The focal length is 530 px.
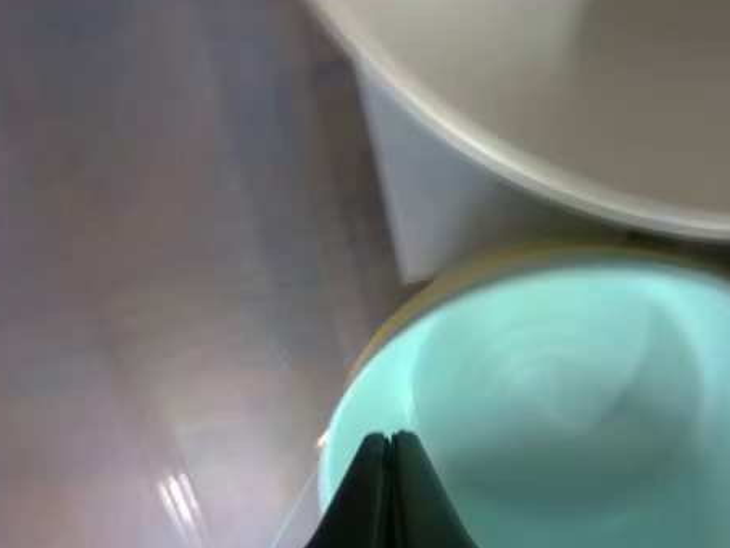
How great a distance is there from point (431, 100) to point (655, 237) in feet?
0.330

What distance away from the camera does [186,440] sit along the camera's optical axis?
0.228 m

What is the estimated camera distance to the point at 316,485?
22.4 centimetres

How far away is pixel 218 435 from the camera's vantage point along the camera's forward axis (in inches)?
8.81

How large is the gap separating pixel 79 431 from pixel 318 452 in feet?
0.358

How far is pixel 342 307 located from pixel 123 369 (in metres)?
0.100

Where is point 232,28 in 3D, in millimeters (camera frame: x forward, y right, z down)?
(162, -40, -75)

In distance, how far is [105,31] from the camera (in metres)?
0.170

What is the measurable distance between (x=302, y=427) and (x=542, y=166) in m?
0.156

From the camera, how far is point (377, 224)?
6.91 inches

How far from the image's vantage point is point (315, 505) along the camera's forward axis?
0.228 metres

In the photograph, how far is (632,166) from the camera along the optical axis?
9.7 centimetres

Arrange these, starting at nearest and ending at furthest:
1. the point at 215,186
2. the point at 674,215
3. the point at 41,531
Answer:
the point at 674,215, the point at 215,186, the point at 41,531

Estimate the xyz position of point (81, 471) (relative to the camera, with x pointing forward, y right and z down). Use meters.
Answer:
(0.247, -0.130, 0.091)

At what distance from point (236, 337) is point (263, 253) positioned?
3.8 cm

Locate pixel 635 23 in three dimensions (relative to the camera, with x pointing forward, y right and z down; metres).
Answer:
(0.122, 0.065, -0.061)

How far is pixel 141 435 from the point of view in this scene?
0.761ft

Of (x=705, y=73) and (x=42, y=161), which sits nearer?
(x=705, y=73)

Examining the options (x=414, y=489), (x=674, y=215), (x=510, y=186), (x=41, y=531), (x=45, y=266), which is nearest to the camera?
(x=414, y=489)

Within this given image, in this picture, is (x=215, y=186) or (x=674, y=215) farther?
(x=215, y=186)

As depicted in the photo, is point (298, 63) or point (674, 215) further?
point (298, 63)

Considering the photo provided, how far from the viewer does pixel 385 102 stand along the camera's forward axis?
0.160 m

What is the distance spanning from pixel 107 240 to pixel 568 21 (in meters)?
0.170
